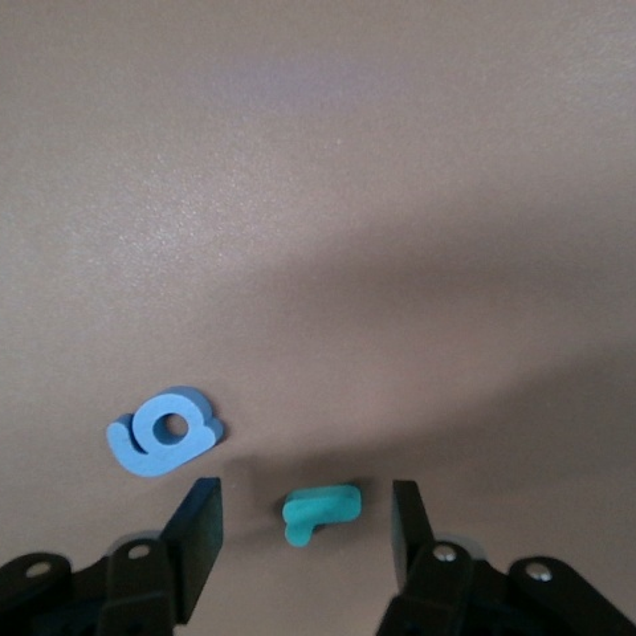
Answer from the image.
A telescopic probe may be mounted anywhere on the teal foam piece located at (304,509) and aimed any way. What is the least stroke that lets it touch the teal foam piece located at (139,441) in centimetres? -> 2.9 cm
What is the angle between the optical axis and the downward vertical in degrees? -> 9 degrees
